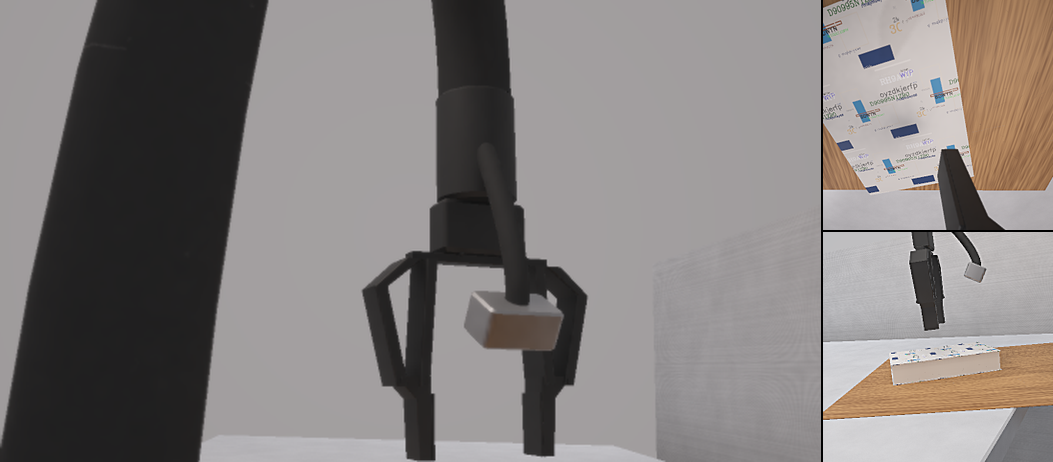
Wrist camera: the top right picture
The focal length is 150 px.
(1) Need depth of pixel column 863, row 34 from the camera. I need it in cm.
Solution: About 9.5 cm.
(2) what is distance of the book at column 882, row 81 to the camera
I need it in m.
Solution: 0.111 m, roughly.
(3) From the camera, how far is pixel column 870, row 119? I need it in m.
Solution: 0.125 m or so.
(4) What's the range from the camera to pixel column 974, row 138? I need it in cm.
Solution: Approximately 18.9 cm.
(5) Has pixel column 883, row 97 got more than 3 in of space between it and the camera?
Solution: Yes.
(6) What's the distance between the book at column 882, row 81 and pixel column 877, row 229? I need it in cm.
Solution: Just about 28.9 cm.
